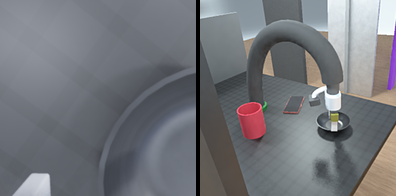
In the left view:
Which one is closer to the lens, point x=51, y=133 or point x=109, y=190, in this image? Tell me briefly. Point x=109, y=190 sits closer.
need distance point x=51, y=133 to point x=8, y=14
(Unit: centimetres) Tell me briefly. 7.9 cm
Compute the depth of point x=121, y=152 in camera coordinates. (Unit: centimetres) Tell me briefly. 12.5 cm.
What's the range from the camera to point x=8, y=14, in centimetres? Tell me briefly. 14.1 cm from the camera.
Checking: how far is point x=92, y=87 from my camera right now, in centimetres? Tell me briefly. It's about 14.0 cm away.
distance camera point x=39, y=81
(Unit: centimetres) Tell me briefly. The depth is 14.5 cm.
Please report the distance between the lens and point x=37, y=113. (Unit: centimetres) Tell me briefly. Depth: 14.8 cm.
